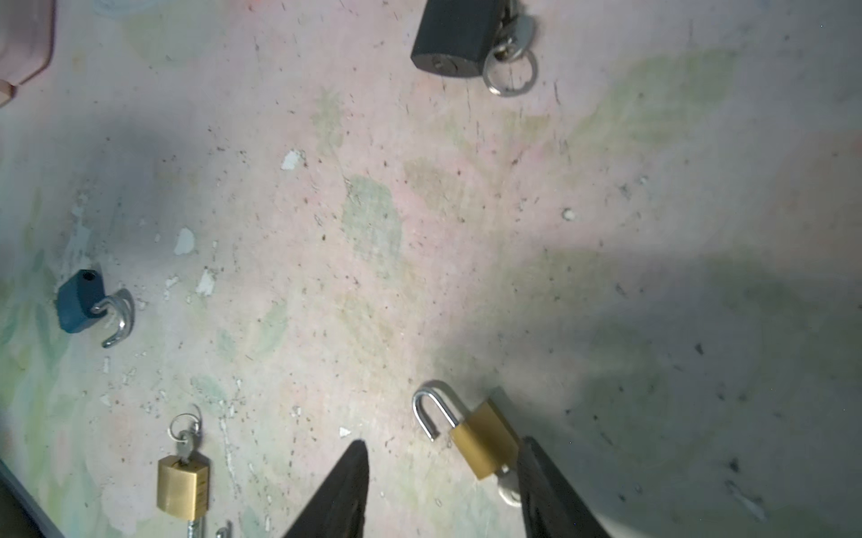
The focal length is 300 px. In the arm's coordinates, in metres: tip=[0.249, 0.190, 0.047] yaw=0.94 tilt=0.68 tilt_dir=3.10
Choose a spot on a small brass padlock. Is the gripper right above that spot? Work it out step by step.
Small brass padlock: pixel (485, 444)
Spot straight below the gripper: (461, 426)
Error right in the image ≈ 0.009 m
Error up in the image ≈ -0.004 m
Image right, in the arm's axes = (cos(yaw), sin(yaw)) = (cos(0.94), sin(0.94)) = (0.590, 0.808)
Image up, in the arm's axes = (-sin(yaw), cos(yaw)) = (-0.808, 0.590)
Move = error right · image right + error up · image up = 0.009 · (0.590, 0.808) + (-0.004) · (-0.808, 0.590) = (0.009, 0.005) m
New position = tip + move = (0.249, 0.190) + (0.009, 0.005) = (0.258, 0.195) m
Length of the move = √(0.009² + 0.005²) = 0.010 m
Lined up (within 0.02 m)? 0.010 < 0.02, so yes
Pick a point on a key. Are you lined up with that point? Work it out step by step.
Key: pixel (184, 448)
Spot straight below the gripper: (461, 426)
Error right in the image ≈ -0.187 m
Error up in the image ≈ -0.040 m
Image right, in the arm's axes = (cos(yaw), sin(yaw)) = (cos(0.94), sin(0.94)) = (0.590, 0.808)
Image up, in the arm's axes = (-sin(yaw), cos(yaw)) = (-0.808, 0.590)
Move = error right · image right + error up · image up = -0.187 · (0.590, 0.808) + (-0.040) · (-0.808, 0.590) = (-0.078, -0.175) m
New position = tip + move = (0.249, 0.190) + (-0.078, -0.175) = (0.171, 0.015) m
Length of the move = √((-0.078)² + (-0.175)²) = 0.192 m
Lined up (within 0.02 m)? 0.192 ≥ 0.02, so no
